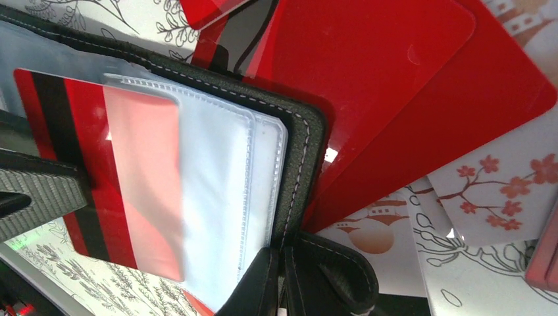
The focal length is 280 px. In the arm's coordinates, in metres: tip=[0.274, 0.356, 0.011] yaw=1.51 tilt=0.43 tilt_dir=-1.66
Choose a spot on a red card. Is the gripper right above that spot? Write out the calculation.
Red card: pixel (489, 92)
Spot straight below the gripper: (291, 251)
Gap right in the image ≈ 0.044 m
Gap up in the image ≈ 0.059 m
Image right, in the arm's axes = (cos(yaw), sin(yaw)) = (cos(1.51), sin(1.51)) = (0.061, 0.998)
Image up, in the arm's axes = (-sin(yaw), cos(yaw)) = (-0.998, 0.061)
Move = gap right · image right + gap up · image up = 0.044 · (0.061, 0.998) + 0.059 · (-0.998, 0.061) = (-0.056, 0.048) m
New position = tip + move = (0.274, 0.356) + (-0.056, 0.048) = (0.218, 0.404) m
Length of the move = √((-0.056)² + 0.048²) = 0.074 m
Lined up (within 0.02 m)? 0.074 ≥ 0.02, so no
